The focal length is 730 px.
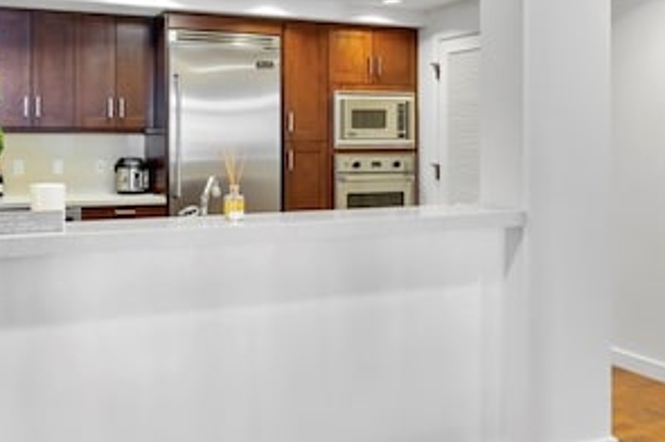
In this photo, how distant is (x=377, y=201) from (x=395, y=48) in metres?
1.21

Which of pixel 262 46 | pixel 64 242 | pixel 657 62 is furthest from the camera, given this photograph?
pixel 262 46

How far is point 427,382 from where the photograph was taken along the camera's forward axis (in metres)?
2.93

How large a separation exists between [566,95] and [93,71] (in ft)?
10.4

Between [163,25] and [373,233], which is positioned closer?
[373,233]

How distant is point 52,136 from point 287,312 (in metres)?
3.21

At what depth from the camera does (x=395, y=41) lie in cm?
575

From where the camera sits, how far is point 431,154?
5.84 meters

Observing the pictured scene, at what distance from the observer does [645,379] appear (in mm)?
4386

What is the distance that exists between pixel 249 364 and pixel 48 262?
2.52ft

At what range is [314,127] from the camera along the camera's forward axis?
214 inches

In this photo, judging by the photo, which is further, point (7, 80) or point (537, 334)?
point (7, 80)

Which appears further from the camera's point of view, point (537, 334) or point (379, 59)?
point (379, 59)

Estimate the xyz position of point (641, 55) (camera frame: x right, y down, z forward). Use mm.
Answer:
(1707, -950, 4325)

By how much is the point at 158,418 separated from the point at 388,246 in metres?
1.00

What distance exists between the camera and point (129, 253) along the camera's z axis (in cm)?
226

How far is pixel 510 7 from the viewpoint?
9.56ft

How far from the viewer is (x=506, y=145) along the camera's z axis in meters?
3.01

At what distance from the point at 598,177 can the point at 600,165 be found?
0.05 m

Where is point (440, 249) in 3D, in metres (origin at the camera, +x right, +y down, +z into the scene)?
(0.39, 0.10, 2.89)

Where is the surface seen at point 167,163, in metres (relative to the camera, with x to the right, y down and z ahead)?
(-1.12, -0.39, 4.85)

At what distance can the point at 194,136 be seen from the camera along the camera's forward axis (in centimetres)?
491

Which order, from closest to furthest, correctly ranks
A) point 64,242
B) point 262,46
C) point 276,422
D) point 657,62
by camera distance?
point 64,242 < point 276,422 < point 657,62 < point 262,46
